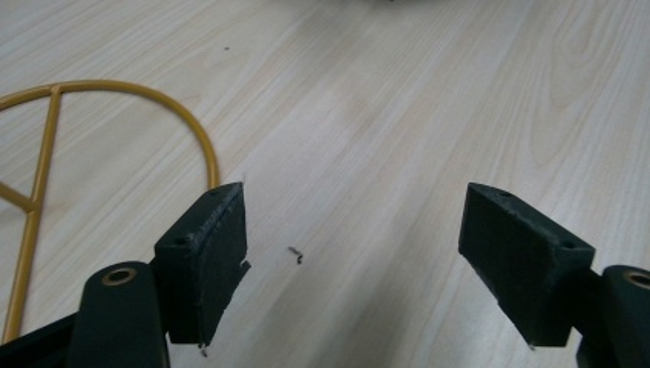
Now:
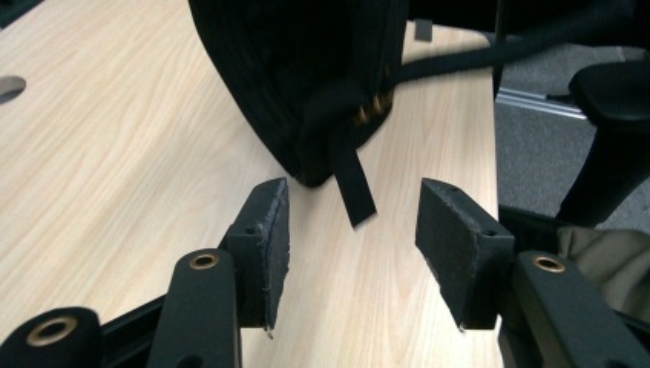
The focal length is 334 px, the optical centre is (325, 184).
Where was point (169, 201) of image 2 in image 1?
out of view
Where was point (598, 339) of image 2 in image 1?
on the gripper
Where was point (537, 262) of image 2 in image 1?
on the gripper
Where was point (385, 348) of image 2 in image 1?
[524, 147]
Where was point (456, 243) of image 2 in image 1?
on the gripper
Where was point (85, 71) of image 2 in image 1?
out of view
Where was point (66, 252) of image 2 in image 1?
out of view
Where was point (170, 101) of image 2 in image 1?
out of view
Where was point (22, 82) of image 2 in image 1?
out of view
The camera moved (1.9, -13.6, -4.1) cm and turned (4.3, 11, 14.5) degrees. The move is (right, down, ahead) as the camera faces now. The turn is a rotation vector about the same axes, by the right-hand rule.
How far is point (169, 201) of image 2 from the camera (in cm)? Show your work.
Match in image 1: out of view, so can't triangulate
Estimated depth ≈ 28.1 cm
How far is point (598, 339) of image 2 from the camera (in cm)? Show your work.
Match in image 1: it moves with the camera, so can't triangulate
Estimated depth ≈ 4.9 cm
